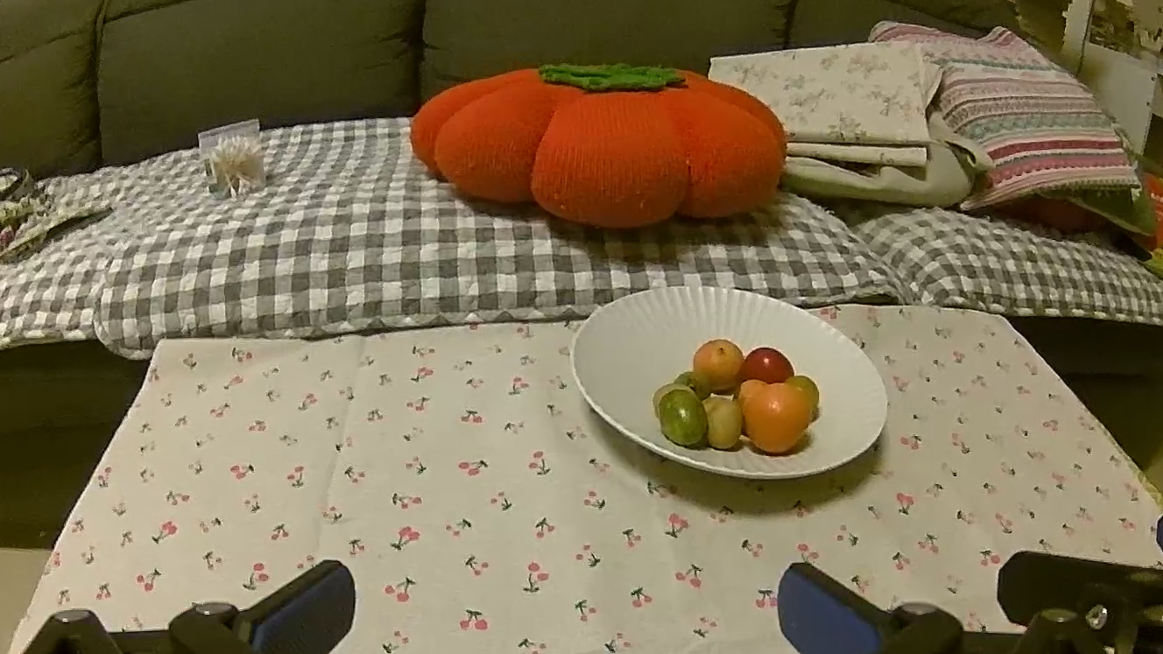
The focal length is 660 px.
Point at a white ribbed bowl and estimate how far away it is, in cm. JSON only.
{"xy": [640, 341], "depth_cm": 46.3}
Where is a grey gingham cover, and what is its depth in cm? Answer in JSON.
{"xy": [947, 258], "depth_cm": 57.7}
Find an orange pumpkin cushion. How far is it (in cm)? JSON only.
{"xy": [616, 147], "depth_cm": 48.4}
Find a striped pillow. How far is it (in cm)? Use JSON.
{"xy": [1004, 96], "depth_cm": 62.5}
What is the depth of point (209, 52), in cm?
79.7
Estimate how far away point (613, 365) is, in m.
0.43
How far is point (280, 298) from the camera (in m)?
0.49
